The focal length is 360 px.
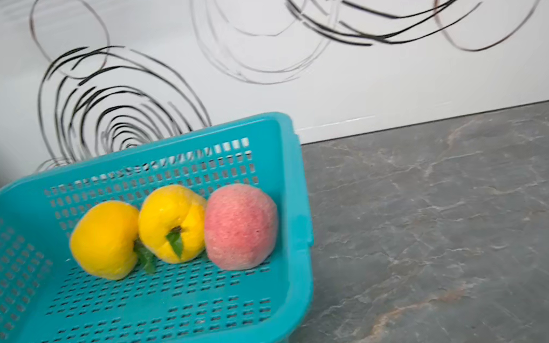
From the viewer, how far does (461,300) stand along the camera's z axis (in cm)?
27.7

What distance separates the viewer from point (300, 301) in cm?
18.1

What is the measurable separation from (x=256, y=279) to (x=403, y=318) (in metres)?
0.136

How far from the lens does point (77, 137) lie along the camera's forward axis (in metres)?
0.643

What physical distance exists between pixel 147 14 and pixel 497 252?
0.512 meters

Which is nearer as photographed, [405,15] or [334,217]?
[334,217]

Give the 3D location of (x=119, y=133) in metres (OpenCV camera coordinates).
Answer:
(-0.268, -0.058, 0.630)

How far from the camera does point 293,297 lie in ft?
0.607

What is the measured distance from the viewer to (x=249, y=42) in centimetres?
53.2

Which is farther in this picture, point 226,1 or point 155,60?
point 155,60

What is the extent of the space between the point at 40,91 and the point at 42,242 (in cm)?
29.4

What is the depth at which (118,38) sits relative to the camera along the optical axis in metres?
0.555

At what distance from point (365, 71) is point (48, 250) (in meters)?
0.470

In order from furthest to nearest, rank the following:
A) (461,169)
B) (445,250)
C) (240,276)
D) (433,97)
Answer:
(433,97) → (461,169) → (240,276) → (445,250)

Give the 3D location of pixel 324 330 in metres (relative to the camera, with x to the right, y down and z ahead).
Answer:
(0.040, 0.121, 0.284)

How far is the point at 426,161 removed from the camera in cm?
43.2

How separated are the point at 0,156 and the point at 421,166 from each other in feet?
2.423

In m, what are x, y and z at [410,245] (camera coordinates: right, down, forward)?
(0.127, 0.066, 0.336)

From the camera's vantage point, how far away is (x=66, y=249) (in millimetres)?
442

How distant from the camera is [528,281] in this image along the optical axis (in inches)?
10.86

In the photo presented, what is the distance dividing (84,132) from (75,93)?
65 millimetres

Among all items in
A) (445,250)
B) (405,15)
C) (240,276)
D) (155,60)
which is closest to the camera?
(445,250)

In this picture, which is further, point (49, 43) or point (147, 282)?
point (49, 43)
